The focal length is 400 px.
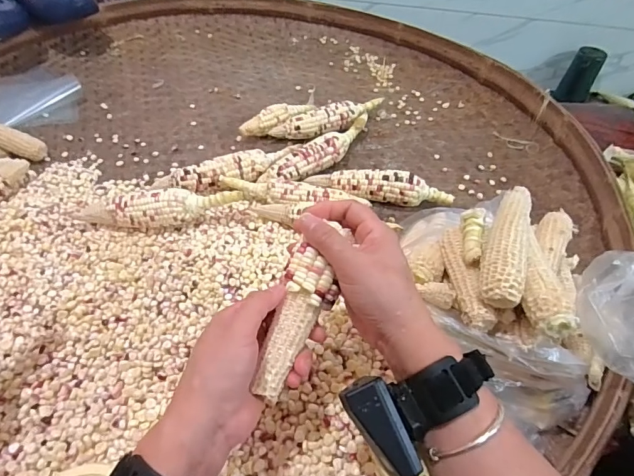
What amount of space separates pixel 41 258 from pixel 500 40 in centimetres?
246.1

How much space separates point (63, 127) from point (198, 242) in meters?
0.462

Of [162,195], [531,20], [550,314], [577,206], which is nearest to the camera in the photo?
[550,314]

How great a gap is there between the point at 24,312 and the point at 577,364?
605 mm

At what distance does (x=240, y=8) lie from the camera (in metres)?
1.069

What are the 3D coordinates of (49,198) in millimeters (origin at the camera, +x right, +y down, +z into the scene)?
(-411, -61, 619)

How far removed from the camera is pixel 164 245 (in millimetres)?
552

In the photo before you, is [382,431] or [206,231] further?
[206,231]

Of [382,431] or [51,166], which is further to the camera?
[51,166]

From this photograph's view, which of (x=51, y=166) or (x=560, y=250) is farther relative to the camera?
(x=51, y=166)

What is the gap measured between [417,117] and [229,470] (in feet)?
2.284

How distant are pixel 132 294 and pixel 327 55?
29.89 inches

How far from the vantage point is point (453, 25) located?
2.193 metres

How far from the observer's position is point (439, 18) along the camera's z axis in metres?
2.186

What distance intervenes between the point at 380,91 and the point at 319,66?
0.578 ft

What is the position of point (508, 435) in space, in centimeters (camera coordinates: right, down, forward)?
(12.7, 13.1, 26.8)

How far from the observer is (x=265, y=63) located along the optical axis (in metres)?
0.962

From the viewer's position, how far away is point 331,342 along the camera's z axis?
0.446 metres

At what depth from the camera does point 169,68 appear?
3.099 feet

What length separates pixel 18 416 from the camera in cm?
39.9

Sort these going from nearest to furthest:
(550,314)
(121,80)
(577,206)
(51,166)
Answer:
(550,314) → (577,206) → (51,166) → (121,80)

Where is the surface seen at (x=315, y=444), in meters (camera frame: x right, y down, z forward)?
(-0.001, 0.193, 0.376)

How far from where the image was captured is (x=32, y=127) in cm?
77.0
